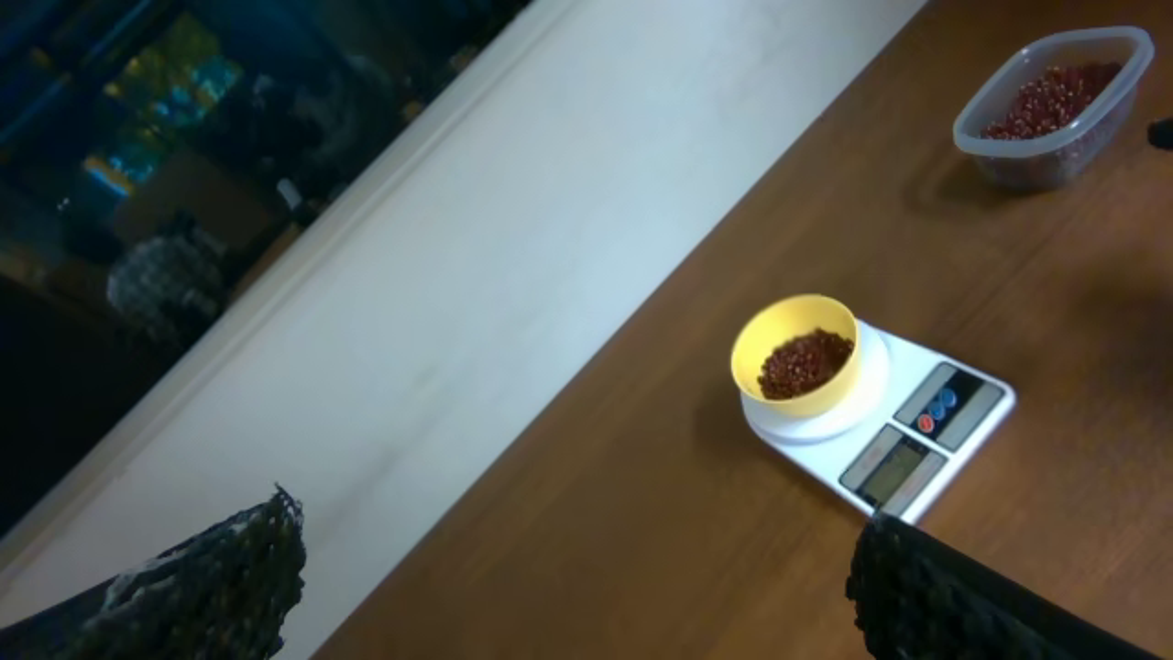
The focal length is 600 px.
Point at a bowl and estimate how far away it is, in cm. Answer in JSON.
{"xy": [796, 314], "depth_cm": 58.6}
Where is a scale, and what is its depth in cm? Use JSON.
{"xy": [886, 448], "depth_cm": 49.9}
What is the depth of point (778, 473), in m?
0.571
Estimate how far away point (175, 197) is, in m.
0.698
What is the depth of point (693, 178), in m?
0.843
